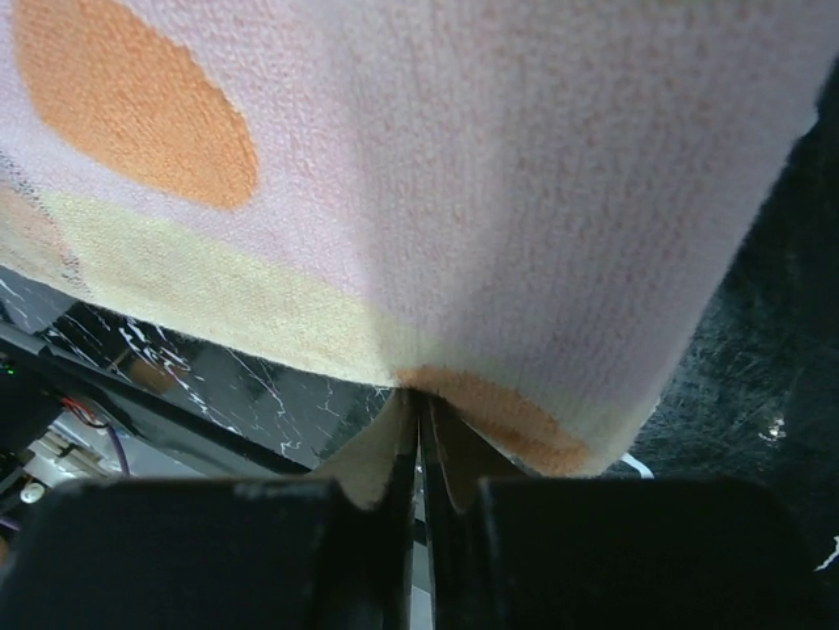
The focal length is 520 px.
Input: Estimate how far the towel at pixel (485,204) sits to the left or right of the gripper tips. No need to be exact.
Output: 1 cm to the right
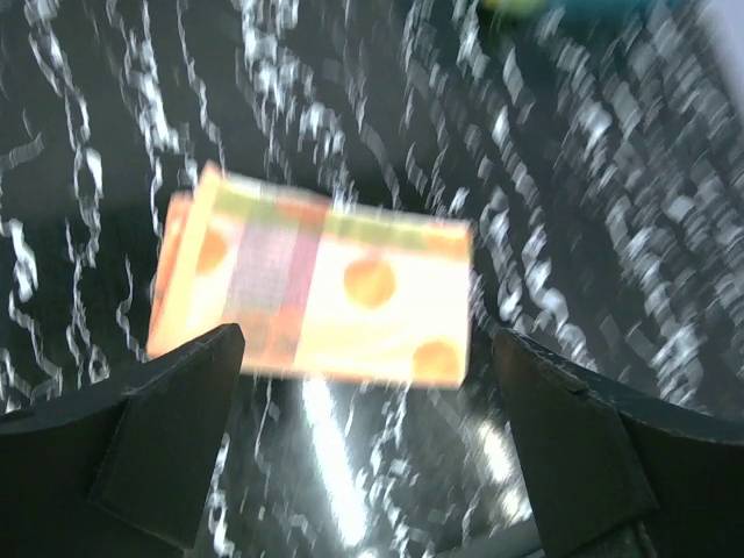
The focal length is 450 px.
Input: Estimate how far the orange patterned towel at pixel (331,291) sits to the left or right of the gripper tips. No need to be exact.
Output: 3 cm to the left
